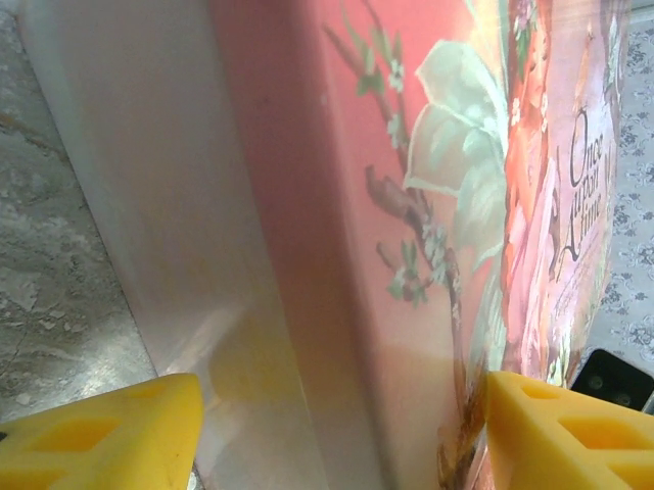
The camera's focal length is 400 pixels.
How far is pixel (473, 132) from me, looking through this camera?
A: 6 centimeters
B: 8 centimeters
B
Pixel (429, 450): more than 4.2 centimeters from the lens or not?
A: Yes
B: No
A
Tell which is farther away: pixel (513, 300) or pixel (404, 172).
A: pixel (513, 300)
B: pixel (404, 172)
A
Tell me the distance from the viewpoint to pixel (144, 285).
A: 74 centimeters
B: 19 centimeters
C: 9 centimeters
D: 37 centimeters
C
